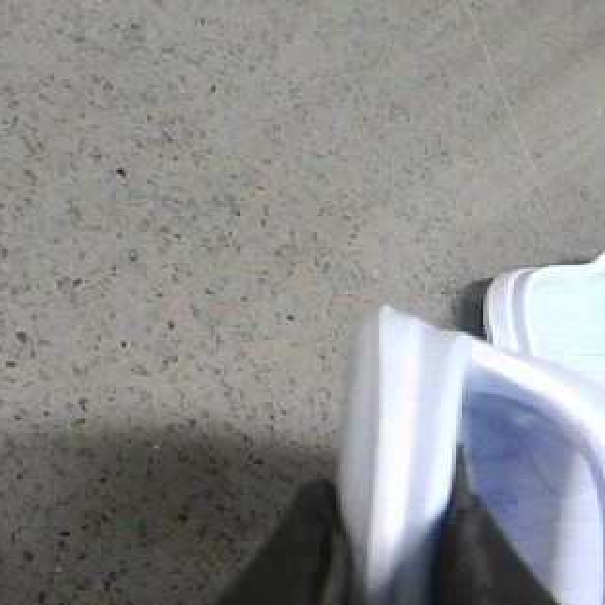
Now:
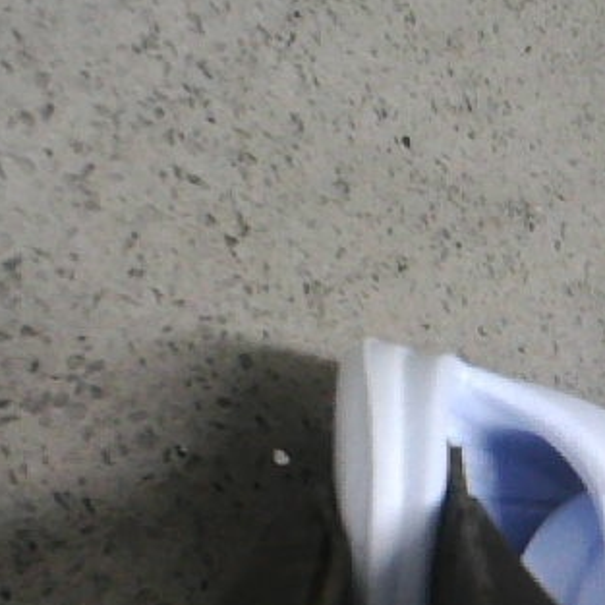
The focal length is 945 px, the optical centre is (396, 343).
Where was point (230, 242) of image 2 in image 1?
out of view
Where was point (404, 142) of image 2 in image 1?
[119, 173]
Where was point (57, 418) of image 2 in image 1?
out of view
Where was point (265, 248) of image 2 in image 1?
[22, 262]
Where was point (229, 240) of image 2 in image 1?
out of view
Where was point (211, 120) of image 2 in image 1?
out of view
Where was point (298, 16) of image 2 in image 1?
[16, 104]
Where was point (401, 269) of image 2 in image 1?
[132, 259]
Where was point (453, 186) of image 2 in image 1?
[165, 196]
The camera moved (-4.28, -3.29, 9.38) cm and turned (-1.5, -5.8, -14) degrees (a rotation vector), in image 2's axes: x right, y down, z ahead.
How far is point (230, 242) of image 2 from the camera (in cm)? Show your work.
Match in image 1: out of view, so can't triangulate
Depth ≈ 17.3 cm
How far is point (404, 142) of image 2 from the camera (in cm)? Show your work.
Match in image 1: (119, 173)
Lens distortion: small
With the camera's turn undone = (119, 173) rotated by (1.5, 5.8, 14) degrees = (269, 102)
Shift in x = 269 − 404 = -135 px
Pixels from centre = 269 − 396 = -127 px
Depth = (focal length × move right − pixels from centre × move ahead) / shift = (945 × (-4.28) − (-127) × 9.38) / (-135) = (-4044.6 − (-1191.26)) / (-135) = -2853.34 / (-135) = 21.1 cm
